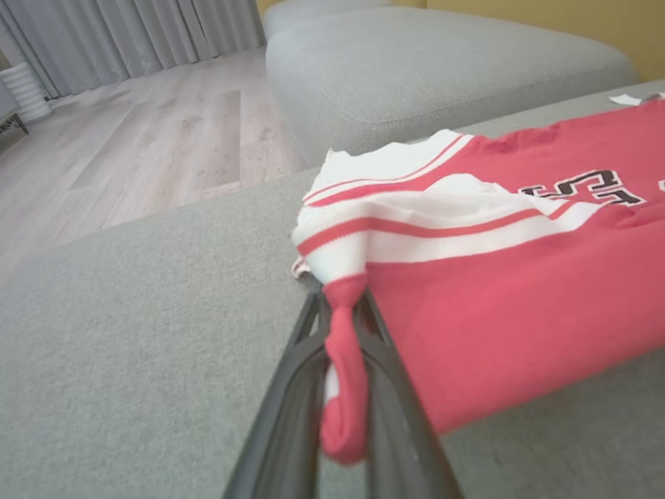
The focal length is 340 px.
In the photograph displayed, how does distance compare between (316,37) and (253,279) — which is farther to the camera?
(316,37)

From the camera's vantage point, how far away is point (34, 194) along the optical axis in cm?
139.4

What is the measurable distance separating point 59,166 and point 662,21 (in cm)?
213.0

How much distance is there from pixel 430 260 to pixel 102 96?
10.931 feet

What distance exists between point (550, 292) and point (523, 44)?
665 millimetres

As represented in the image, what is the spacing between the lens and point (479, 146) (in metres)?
0.280

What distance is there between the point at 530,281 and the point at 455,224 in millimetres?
47

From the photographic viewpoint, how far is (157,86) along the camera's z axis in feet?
8.385

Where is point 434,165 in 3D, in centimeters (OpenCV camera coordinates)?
(8.2, -6.8, 27.4)

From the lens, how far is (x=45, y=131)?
2.157 m

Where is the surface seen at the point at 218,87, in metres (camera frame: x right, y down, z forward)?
(-0.722, -1.027, 2.189)

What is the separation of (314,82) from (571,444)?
74.9cm

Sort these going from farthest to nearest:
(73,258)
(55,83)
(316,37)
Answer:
1. (55,83)
2. (316,37)
3. (73,258)

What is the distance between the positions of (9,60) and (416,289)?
3.620m

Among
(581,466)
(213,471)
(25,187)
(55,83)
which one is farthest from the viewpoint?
(55,83)

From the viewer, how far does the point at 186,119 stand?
1.803 m

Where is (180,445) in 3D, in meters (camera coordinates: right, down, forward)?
(-0.069, 0.089, 0.149)

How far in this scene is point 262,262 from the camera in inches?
9.27

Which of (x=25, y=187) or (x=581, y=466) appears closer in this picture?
(x=581, y=466)

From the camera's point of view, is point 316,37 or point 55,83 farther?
point 55,83

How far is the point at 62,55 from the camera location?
110.91 inches

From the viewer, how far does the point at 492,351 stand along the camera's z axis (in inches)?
4.72

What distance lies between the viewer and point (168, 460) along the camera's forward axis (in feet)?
0.475
